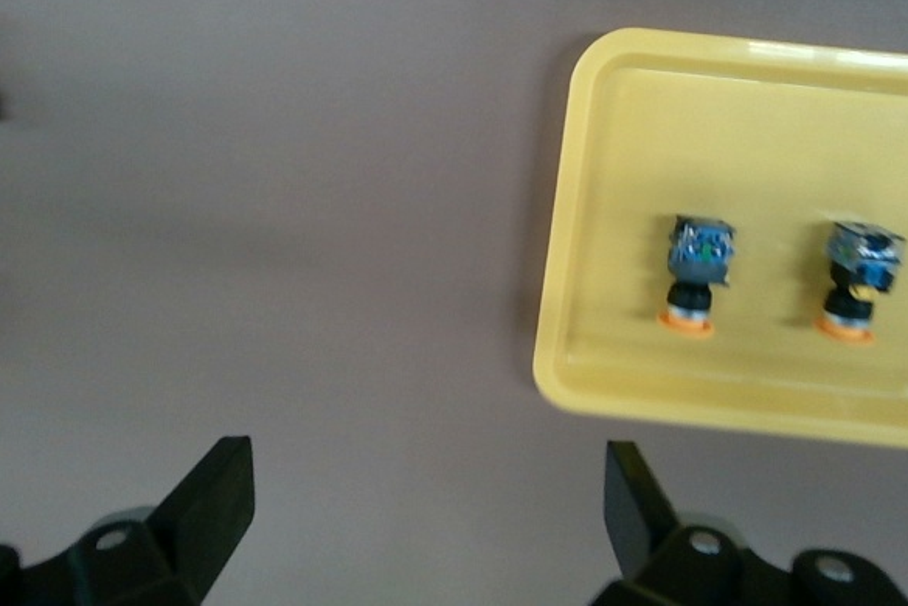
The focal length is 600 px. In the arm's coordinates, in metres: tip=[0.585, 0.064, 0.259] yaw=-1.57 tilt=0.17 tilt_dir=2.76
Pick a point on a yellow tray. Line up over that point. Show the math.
Yellow tray: pixel (772, 139)
Spot straight below the gripper: (480, 214)
Error right in the picture ≈ 0.195 m
Error up in the picture ≈ 0.055 m
Picture right, in the arm's axes = (cos(yaw), sin(yaw)) = (cos(-1.57), sin(-1.57)) = (0.001, -1.000)
Picture up, in the arm's axes = (-sin(yaw), cos(yaw)) = (1.000, 0.001)
Move = error right × picture right + error up × picture up = 0.195 × (0.001, -1.000) + 0.055 × (1.000, 0.001) = (0.055, -0.195) m
Goal = tip + move = (0.585, 0.064) + (0.055, -0.195) = (0.640, -0.131) m
Distance to move = √(0.055² + (-0.195)²) = 0.203 m
Lined up before the move (within 0.02 m)? 0.203 ≥ 0.02, so no
